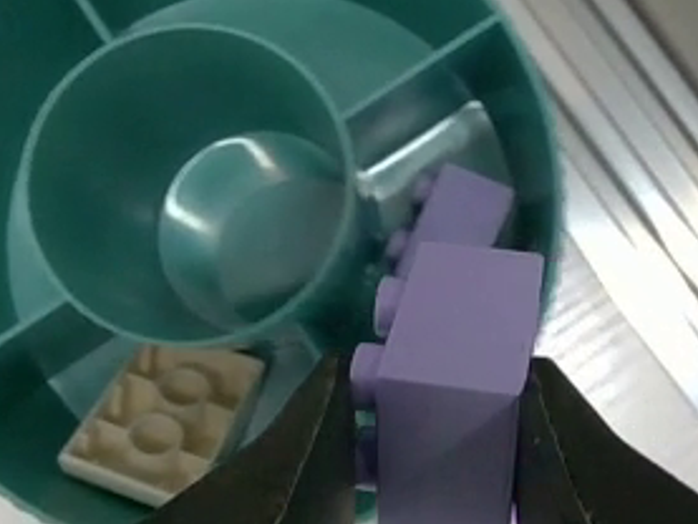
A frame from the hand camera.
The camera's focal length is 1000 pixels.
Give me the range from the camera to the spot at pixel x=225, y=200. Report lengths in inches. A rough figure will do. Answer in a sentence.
It's roughly 10 inches from the lens.
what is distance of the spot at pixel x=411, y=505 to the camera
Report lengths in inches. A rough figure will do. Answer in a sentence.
I'd estimate 5 inches.
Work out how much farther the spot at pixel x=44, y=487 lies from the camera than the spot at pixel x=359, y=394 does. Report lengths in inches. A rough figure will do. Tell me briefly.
Close to 4 inches.
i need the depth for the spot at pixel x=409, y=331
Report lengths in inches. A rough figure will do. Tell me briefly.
Around 5 inches.
